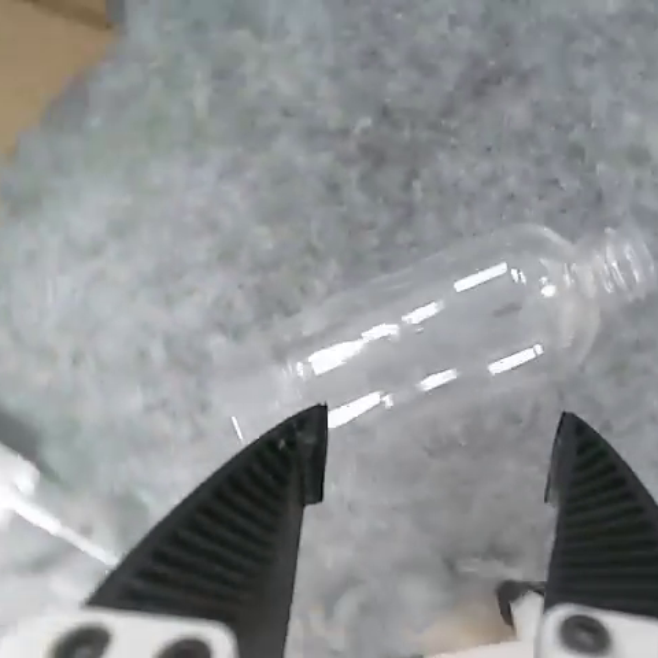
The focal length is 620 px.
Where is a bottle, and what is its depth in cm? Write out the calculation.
Position in the image: (498, 314)
Edges: (221, 406), (653, 262)
Apparent span = sqrt((653 - 221)**2 + (406 - 262)**2) = 455 px
True span ~ 14.0 cm
Distance = focal length * true span / apparent span = 620 * 14.0 / 455 = 19.1 cm
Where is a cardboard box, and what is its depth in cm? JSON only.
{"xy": [21, 51], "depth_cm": 16.3}
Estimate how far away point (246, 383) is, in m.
0.199
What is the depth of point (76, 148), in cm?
18.1
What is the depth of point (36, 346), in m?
0.202
